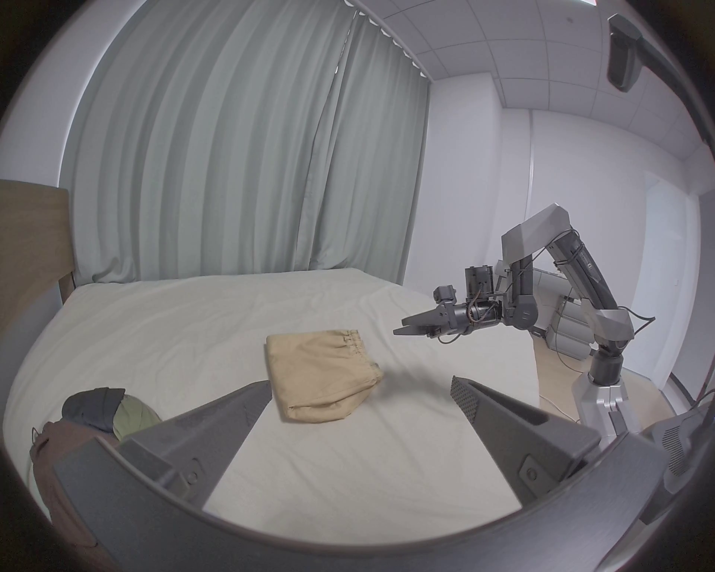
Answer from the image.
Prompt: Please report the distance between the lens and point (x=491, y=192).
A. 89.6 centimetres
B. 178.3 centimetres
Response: B

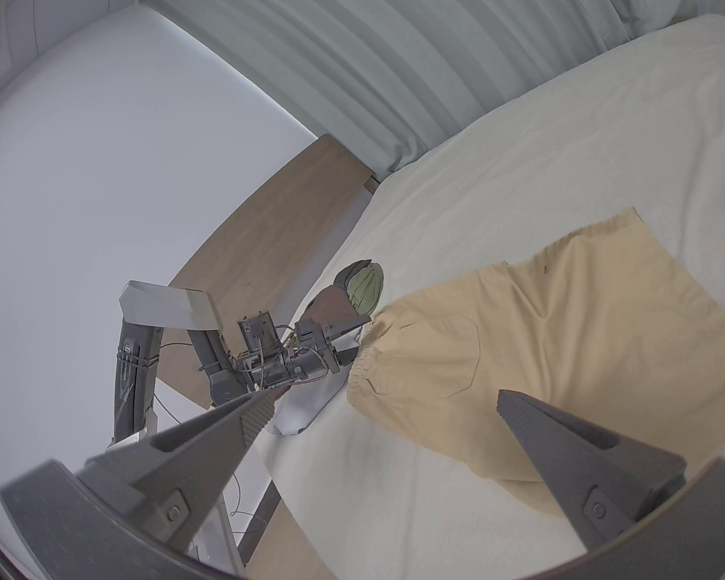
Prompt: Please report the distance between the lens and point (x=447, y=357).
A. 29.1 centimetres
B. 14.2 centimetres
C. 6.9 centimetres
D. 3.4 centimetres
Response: A

